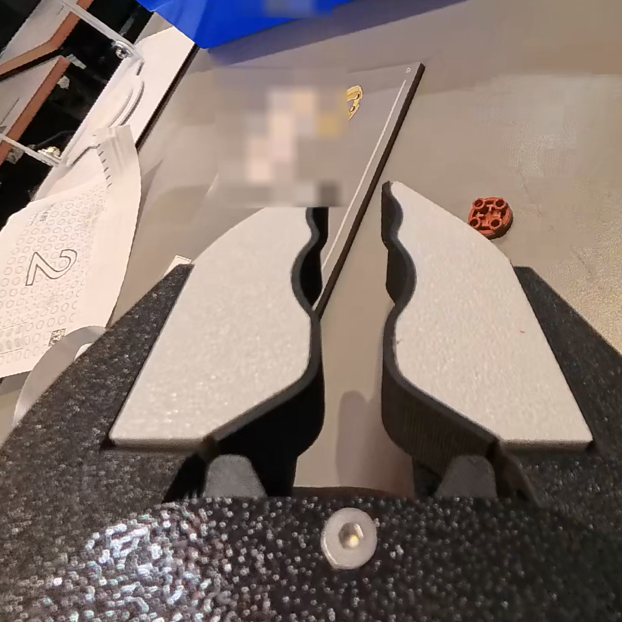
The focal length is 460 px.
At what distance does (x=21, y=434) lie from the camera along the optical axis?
7.2 centimetres

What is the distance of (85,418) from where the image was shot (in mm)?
72

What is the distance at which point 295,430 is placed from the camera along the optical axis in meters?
0.078

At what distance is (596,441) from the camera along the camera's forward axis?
0.063m

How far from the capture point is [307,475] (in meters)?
0.176

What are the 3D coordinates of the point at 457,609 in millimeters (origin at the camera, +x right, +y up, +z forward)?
(15, -28, 49)

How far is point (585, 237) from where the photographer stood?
13.6 centimetres

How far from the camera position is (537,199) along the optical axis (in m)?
0.149

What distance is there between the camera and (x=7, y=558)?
0.060 m

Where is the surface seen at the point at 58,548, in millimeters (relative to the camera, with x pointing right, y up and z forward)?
(-28, -25, 61)

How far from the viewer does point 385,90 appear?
214 millimetres
